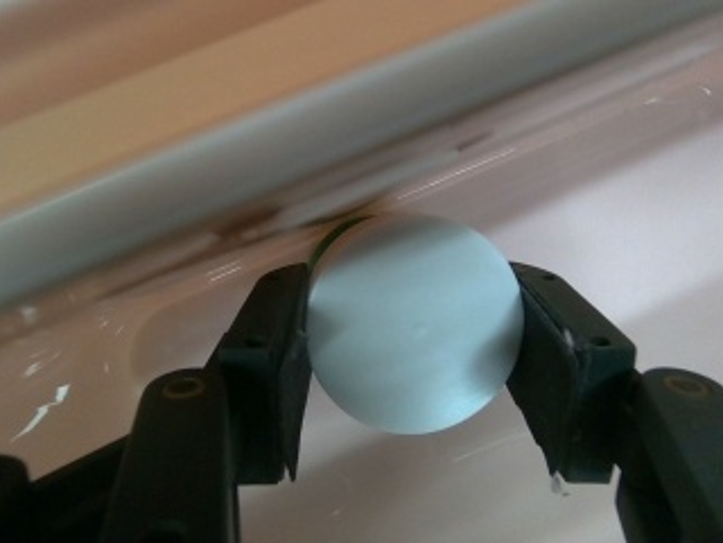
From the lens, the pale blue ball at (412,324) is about 8.7 centimeters away.
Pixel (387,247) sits 8.8 centimeters from the camera.
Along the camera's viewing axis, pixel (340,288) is 8.7 centimeters out.
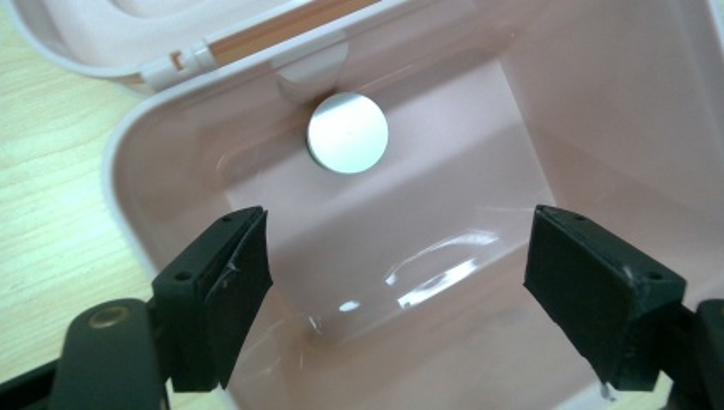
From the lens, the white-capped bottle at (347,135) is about 18.5 centimeters away.
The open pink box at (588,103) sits 20.9 centimeters from the camera.
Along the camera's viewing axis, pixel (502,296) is 22.7 centimeters out.
